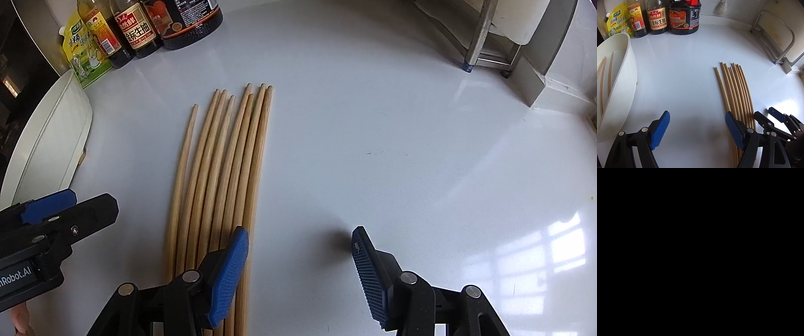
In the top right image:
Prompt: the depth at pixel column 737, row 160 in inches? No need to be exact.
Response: 4

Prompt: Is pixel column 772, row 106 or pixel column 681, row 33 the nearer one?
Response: pixel column 772, row 106

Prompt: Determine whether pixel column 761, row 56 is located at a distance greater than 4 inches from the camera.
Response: Yep

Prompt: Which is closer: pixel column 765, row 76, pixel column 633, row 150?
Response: pixel column 633, row 150

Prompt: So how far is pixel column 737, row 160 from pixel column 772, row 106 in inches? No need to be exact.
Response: 6

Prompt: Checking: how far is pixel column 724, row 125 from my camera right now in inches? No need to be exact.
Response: 6

